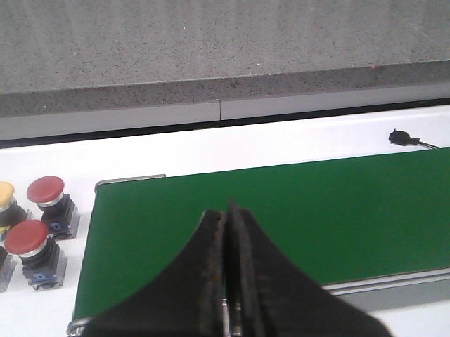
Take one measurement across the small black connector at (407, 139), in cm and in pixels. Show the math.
Real span ≈ 6.9 cm
Edge pixels: (389, 135), (435, 145)
Span in the image = √((435 − 389)² + (145 − 135)²) = 47 px
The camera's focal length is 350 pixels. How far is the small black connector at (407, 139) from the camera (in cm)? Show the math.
Distance from the camera = focal length × real span / span in the image = 350 × 6.9 / 47 = 51.4 cm
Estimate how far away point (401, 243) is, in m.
0.332
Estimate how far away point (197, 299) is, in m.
0.062
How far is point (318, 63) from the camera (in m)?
0.538
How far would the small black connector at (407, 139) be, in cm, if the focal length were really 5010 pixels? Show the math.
Distance from the camera = focal length × real span / span in the image = 5010 × 6.9 / 47 = 735.5 cm
